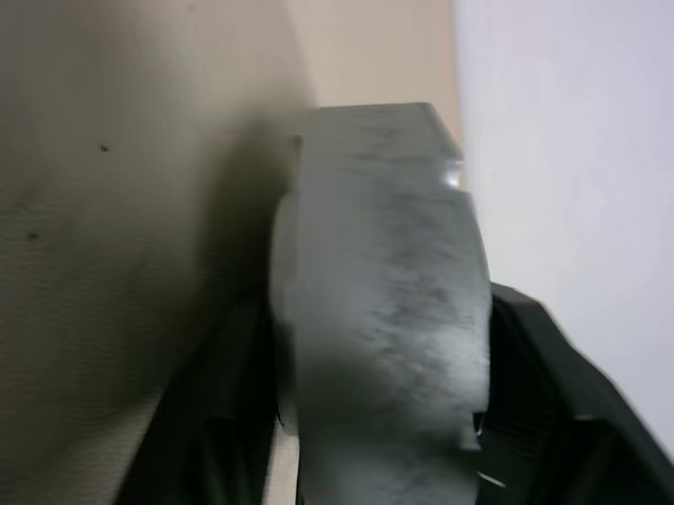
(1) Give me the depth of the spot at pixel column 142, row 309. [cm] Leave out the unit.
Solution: 7.8
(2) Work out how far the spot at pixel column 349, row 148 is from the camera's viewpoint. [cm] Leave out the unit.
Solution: 8.2
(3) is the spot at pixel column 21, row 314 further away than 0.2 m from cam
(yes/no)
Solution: no
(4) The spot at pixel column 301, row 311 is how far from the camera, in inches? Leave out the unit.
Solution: 2.6
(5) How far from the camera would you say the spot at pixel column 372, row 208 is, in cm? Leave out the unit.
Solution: 7.2
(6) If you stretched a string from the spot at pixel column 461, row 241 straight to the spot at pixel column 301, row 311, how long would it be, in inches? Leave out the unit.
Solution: 1.2
